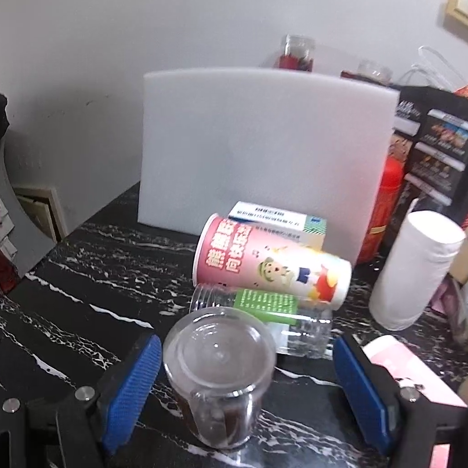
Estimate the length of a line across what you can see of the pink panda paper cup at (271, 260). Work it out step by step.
Actual span ≈ 16.7 cm
Edge pixels: (197, 247), (351, 275)
Span in the image = √((351 - 197)² + (275 - 247)²) = 157 px
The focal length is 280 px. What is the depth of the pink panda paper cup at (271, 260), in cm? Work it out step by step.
Distance = focal length × actual span / span in the image = 280 × 16.7 / 157 = 29.8 cm
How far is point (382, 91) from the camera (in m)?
0.23
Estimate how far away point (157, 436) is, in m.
0.20
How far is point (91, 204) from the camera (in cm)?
76.7
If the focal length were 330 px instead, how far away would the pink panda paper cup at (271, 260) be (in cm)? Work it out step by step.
Distance = focal length × actual span / span in the image = 330 × 16.7 / 157 = 35.1 cm
